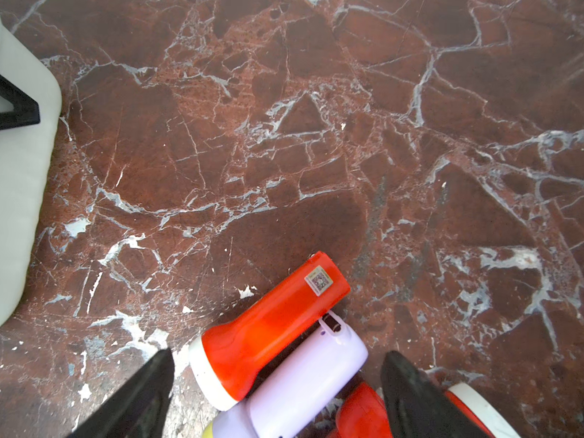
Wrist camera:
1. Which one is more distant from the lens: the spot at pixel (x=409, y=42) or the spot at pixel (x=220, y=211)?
spot at pixel (x=409, y=42)
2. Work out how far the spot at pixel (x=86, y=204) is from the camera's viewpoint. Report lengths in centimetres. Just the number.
20.6
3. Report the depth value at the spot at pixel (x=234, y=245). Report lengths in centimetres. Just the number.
21.0
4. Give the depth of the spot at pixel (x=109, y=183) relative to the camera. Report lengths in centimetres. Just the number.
21.1
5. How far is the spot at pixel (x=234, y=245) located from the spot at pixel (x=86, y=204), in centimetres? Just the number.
13.6
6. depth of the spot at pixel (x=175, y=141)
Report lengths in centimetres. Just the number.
22.2
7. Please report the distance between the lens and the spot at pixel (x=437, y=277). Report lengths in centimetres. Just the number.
21.7
